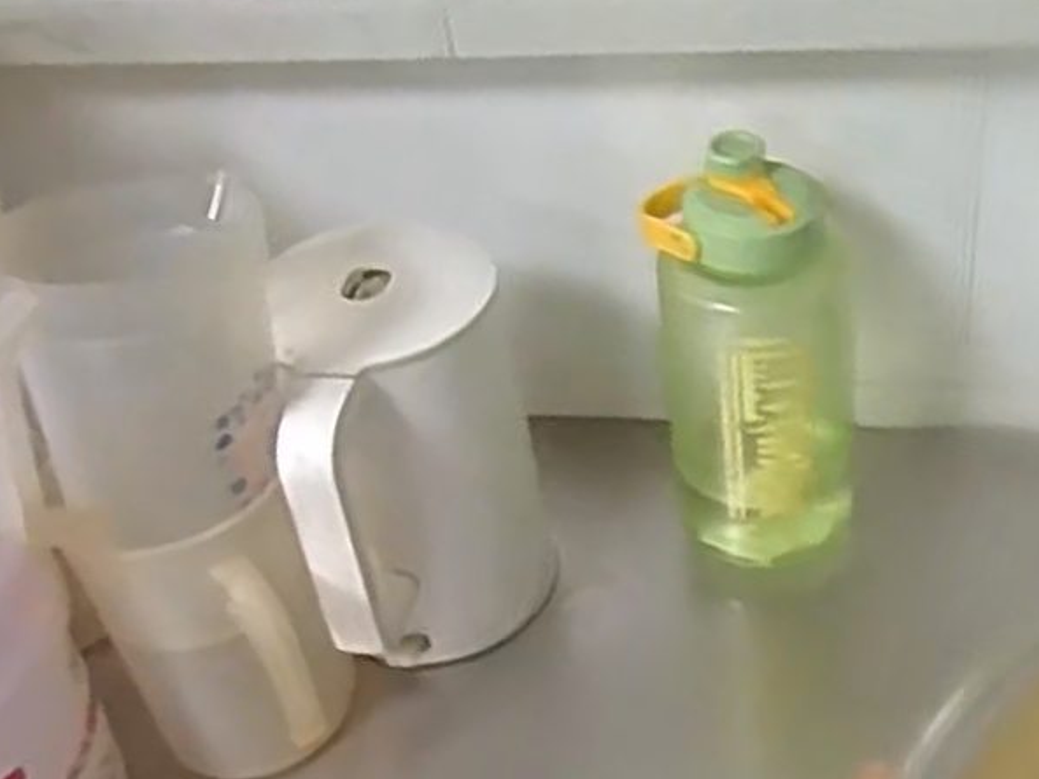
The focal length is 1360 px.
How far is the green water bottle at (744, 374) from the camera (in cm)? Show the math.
Edge pixels: (724, 130), (787, 564)
Physical size ≈ 26.3 cm
Size in pixels = √((787 − 724)² + (564 − 130)²) = 439 px
Depth = focal length × physical size ÷ size in pixels = 1360 × 26.3 ÷ 439 = 81.5 cm
